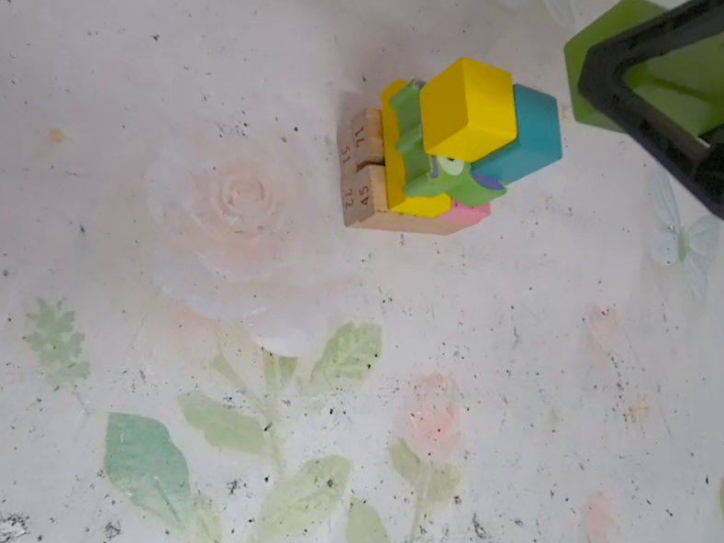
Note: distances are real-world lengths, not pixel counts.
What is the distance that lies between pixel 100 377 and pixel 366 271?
0.150 m

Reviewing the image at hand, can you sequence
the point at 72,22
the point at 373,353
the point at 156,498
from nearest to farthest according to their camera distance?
the point at 156,498 → the point at 72,22 → the point at 373,353

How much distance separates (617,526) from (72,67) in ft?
1.362

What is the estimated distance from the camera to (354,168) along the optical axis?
0.337 metres

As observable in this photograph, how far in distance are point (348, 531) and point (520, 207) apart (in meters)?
0.235

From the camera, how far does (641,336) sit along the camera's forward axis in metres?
0.479

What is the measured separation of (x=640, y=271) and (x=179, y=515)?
39.0cm

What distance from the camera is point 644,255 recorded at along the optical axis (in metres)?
0.503

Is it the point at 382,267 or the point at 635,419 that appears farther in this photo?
the point at 635,419

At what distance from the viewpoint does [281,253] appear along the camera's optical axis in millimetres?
314

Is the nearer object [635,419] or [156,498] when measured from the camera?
[156,498]

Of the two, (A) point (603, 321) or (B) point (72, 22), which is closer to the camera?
(B) point (72, 22)

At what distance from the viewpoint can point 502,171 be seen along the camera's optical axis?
1.034 ft

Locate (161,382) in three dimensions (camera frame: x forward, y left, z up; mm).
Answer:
(264, 89, -46)

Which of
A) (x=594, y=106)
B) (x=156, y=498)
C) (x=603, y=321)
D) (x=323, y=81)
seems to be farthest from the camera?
(x=603, y=321)

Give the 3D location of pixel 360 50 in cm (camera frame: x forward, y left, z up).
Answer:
(37.5, 0.3, 11.8)

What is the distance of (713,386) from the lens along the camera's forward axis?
1.716 ft

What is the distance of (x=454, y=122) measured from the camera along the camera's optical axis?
0.933ft

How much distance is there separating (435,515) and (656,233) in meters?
0.311

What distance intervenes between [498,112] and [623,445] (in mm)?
267

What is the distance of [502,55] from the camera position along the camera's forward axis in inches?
17.78

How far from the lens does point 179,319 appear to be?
27.5 centimetres

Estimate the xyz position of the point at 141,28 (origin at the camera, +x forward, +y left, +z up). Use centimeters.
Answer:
(29.8, 10.4, 10.5)
